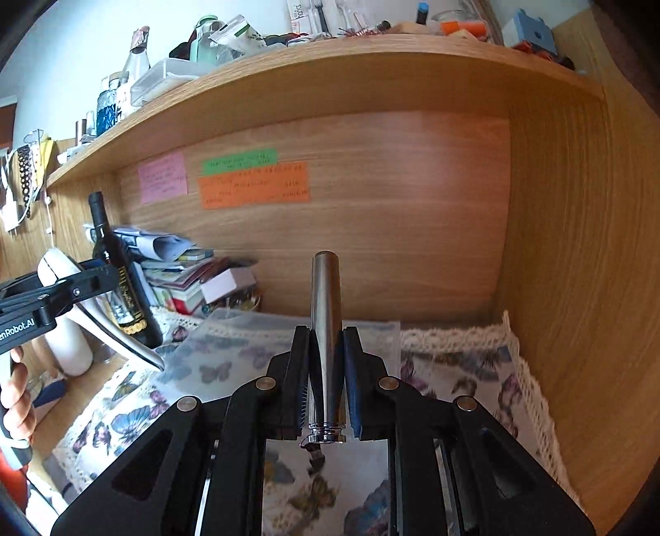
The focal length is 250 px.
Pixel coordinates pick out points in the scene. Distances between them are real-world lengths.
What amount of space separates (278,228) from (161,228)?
279 mm

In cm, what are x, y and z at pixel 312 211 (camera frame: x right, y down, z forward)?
(-1.9, -9.6, 38.6)

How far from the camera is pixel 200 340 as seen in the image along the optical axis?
1.236ft

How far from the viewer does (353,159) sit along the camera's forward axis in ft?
1.108

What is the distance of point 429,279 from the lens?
0.388 metres

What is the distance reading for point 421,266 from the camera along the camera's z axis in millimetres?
383

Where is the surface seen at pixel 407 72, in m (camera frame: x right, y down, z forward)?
(0.064, -0.155, 0.144)

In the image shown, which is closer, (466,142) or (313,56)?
(313,56)

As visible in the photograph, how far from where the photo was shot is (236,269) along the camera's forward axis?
406mm

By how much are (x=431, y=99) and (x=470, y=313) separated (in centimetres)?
34.8

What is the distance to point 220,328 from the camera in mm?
377

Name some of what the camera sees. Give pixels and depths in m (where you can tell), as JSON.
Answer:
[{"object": "metal cylinder", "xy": [326, 330], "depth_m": 0.115}, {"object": "translucent sheet", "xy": [289, 342]}, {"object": "wooden back panel", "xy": [371, 248], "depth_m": 0.390}]

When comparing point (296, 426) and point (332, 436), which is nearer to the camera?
point (296, 426)

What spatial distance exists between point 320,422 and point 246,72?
8.16 inches

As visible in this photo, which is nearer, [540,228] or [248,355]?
[540,228]

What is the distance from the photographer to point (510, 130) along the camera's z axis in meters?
0.254

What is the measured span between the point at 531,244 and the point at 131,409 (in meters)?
0.579

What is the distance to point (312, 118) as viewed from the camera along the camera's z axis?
321 millimetres
